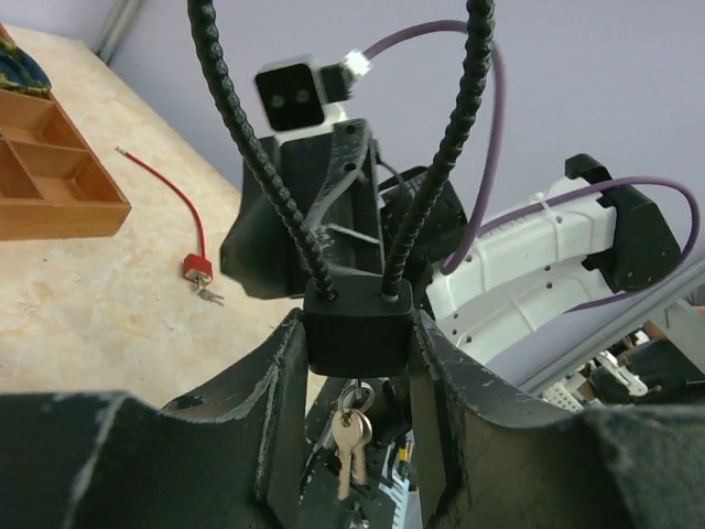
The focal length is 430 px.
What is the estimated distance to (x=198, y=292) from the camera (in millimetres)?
525

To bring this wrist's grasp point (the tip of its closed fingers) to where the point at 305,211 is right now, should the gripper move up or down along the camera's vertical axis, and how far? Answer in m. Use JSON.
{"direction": "up", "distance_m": 0.052}

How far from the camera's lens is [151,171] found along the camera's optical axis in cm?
62.9

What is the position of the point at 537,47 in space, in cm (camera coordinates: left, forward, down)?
(-26.8, 63.9, -32.6)

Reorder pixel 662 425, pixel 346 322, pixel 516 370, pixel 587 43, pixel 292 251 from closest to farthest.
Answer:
pixel 662 425 < pixel 346 322 < pixel 292 251 < pixel 587 43 < pixel 516 370

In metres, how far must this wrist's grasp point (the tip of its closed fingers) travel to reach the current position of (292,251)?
0.116

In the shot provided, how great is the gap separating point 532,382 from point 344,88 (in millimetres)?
687

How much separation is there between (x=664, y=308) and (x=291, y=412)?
0.779 meters

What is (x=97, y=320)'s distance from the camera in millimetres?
403

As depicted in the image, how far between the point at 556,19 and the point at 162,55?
674 millimetres

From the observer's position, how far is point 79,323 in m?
0.388

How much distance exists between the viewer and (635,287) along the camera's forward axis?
0.416m

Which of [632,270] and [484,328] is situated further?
[484,328]

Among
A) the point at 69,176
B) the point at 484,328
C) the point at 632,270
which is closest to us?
the point at 632,270

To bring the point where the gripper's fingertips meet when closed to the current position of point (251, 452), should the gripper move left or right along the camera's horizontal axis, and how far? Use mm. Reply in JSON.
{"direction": "left", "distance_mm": 17}

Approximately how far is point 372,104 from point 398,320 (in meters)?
0.666

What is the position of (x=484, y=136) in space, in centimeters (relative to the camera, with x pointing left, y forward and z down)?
(-20.6, 70.2, -21.1)

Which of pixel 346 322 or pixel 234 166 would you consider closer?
pixel 346 322

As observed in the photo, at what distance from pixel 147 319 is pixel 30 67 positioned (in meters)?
0.342

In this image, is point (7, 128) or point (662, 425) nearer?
point (662, 425)

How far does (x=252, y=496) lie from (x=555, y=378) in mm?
820

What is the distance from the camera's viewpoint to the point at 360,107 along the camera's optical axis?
73.4 centimetres

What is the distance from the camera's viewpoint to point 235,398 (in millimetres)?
75

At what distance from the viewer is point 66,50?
70.2 cm

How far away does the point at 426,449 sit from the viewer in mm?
99

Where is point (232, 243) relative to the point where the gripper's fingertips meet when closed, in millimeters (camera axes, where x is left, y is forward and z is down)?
(55, 35, -29)

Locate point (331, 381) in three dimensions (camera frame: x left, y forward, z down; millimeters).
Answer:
(37, 587, 159)
